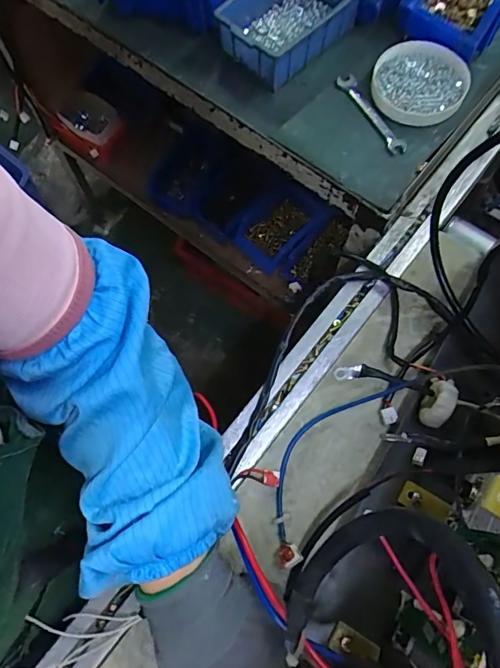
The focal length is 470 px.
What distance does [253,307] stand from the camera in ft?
3.835

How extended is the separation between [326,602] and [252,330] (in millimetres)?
848

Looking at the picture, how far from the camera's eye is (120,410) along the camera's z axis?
0.943ft

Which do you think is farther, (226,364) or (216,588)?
(226,364)

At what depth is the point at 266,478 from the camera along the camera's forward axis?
0.423 meters

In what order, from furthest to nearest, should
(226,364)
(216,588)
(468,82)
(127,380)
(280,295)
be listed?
(226,364) > (280,295) > (468,82) > (216,588) > (127,380)

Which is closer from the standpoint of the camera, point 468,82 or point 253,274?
point 468,82

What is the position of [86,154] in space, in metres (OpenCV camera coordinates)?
(-0.339, -0.371, 0.959)

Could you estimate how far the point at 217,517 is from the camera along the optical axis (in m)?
0.306

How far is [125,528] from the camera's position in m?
0.285

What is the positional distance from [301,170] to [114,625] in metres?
0.481

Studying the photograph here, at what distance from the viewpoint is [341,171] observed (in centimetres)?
51.4

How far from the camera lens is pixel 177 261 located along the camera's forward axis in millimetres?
1191

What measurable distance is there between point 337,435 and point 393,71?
434 mm

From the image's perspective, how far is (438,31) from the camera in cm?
54.2

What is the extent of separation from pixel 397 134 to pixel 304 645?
1.648ft

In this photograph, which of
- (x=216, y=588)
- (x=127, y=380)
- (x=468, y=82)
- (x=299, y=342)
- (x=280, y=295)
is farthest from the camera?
(x=280, y=295)

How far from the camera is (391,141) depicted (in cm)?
52.4

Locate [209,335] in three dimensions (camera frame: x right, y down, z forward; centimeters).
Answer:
(-11.0, 0.5, 126.2)

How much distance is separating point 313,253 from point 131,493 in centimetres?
66.6

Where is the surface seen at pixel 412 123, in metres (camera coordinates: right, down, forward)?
(0.187, -0.242, 0.537)

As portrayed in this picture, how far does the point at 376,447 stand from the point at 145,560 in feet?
0.770

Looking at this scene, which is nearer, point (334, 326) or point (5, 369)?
point (5, 369)
